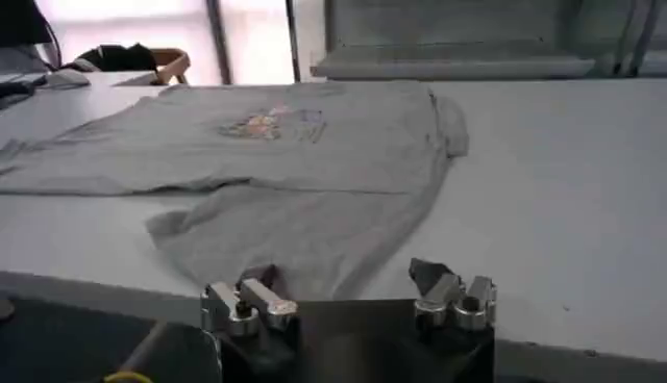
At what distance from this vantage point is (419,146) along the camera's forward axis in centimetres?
39.9

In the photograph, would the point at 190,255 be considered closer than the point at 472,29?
Yes

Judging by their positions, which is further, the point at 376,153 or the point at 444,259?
the point at 376,153

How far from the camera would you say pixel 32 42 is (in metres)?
1.019

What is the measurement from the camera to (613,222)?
0.846 feet

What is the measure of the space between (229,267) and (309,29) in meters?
1.690

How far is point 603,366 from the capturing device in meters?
0.172

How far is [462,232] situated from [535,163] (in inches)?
6.02

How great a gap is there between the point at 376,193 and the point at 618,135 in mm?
309

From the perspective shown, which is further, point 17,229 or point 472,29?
point 472,29

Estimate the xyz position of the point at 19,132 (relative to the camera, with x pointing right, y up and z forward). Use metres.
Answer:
(-0.520, 0.107, 0.558)

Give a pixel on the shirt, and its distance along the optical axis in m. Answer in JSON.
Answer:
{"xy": [303, 234], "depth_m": 0.265}

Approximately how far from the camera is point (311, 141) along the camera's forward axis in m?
0.436

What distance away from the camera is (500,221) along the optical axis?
26.8cm

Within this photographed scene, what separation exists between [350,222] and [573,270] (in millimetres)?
155

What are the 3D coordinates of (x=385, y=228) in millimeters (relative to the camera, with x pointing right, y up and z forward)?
(36, -23, 264)

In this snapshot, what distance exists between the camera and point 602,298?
0.198m

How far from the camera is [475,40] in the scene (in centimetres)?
141.0
